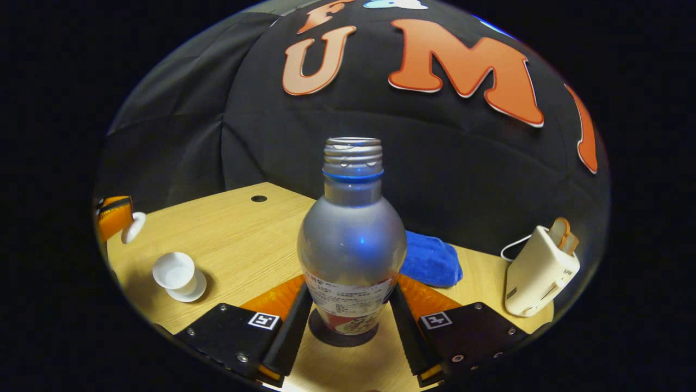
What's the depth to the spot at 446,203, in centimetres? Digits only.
31.8
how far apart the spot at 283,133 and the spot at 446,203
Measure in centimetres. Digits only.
49.1
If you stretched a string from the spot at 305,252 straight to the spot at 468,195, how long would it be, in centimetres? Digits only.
33.1
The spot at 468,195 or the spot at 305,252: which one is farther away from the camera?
spot at 468,195
